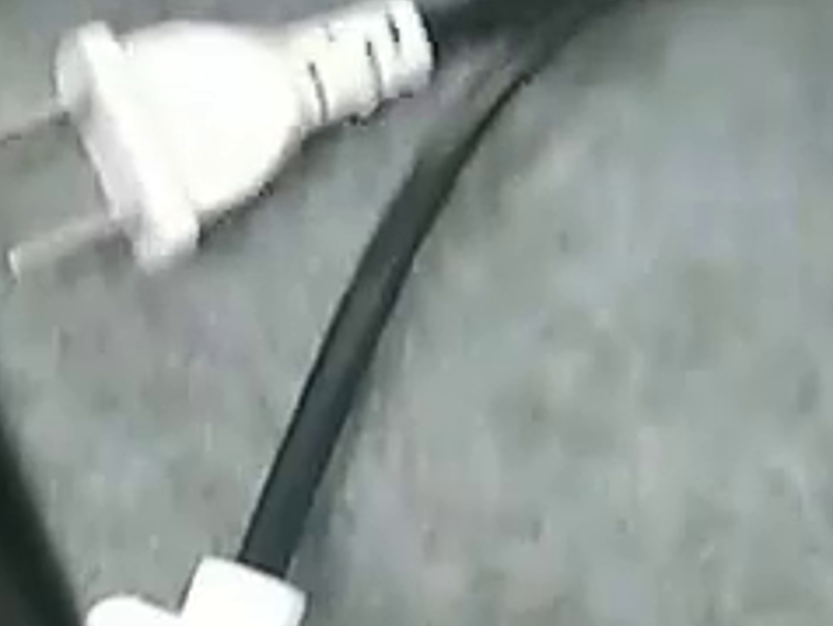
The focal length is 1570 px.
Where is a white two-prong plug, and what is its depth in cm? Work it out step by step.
Location: (183, 113)
Endpoints: (140, 33), (255, 196)
Span in the image = sqrt((255 - 140)^2 + (196 - 33)^2) = 199 px
Real span: about 2.0 cm
Distance from the camera = focal length * real span / span in the image = 1570 * 2.0 / 199 = 15.8 cm
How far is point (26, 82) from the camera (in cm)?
16.8
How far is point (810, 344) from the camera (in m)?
0.167
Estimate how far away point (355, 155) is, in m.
0.168
